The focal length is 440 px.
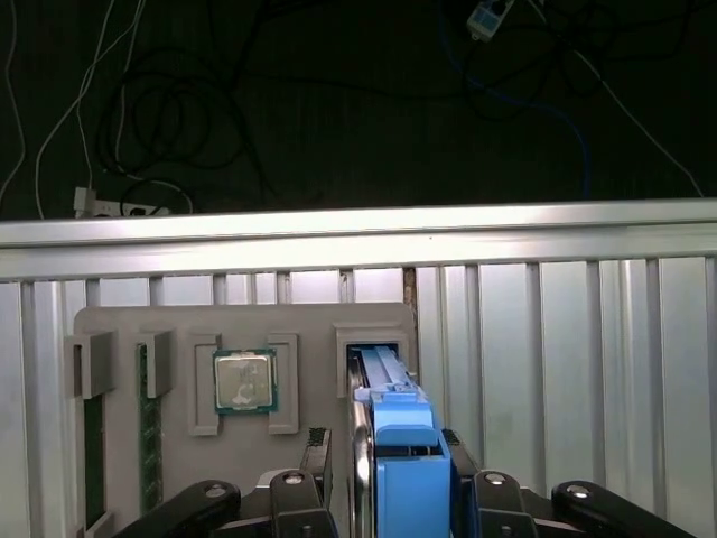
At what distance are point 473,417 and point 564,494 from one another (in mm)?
182

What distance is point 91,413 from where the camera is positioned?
0.25m

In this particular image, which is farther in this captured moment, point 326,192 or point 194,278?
point 326,192

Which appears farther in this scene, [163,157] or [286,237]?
[163,157]

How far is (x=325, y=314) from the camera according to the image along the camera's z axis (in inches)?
10.65

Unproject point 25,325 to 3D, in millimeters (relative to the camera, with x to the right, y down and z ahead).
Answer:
(-206, 31, 271)

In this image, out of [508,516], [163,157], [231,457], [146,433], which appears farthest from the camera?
[163,157]

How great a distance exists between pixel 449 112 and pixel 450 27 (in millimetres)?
215

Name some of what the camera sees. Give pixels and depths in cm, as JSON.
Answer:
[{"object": "CPU chip", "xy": [245, 381], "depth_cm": 25.6}, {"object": "grey holder tray", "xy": [304, 326], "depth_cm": 26.9}, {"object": "memory stick", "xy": [145, 415], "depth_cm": 24.4}]

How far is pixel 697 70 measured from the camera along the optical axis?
1141mm

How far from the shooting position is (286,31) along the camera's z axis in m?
1.09

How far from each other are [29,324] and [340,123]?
36.75 inches

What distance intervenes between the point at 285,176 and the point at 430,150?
0.37 m

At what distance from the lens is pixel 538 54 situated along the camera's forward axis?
111.8 centimetres

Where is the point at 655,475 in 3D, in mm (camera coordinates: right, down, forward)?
(193, 130, 284)

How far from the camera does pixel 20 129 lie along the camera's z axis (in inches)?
42.84

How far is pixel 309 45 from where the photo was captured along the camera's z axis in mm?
1091

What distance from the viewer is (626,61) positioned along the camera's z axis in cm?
113.1
